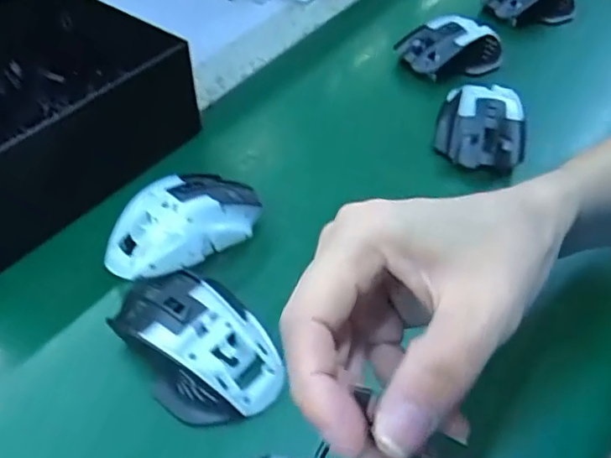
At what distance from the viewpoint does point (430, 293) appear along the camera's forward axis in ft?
0.61

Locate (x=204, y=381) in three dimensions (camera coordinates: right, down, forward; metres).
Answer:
(-0.057, 0.086, 0.332)

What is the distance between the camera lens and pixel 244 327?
0.35 meters

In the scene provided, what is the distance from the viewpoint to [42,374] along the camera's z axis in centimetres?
36.5

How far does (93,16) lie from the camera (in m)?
0.52

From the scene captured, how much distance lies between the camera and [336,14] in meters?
0.66

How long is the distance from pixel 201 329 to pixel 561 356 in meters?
0.25

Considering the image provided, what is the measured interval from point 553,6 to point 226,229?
0.48m

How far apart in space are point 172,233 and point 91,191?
140 millimetres

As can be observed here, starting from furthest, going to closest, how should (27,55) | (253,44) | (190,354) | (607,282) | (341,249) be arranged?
(253,44), (27,55), (607,282), (190,354), (341,249)

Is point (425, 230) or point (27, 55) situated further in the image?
point (27, 55)

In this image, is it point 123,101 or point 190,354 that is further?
point 123,101

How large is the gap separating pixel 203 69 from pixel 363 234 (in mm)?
449

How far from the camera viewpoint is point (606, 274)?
434 mm

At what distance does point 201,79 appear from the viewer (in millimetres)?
571

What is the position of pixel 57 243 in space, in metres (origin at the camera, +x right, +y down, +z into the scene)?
(-0.184, 0.011, 0.438)

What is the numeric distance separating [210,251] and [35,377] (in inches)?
5.22

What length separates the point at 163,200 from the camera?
40.7 cm

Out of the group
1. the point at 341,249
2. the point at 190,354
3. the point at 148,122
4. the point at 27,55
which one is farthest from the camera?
the point at 27,55

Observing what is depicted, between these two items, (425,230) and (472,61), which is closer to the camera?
(425,230)

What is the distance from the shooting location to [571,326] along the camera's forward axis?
0.42 metres

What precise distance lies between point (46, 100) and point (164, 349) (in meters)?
0.30

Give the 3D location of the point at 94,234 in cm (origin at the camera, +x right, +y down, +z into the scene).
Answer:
(-16.1, 0.4, 45.0)
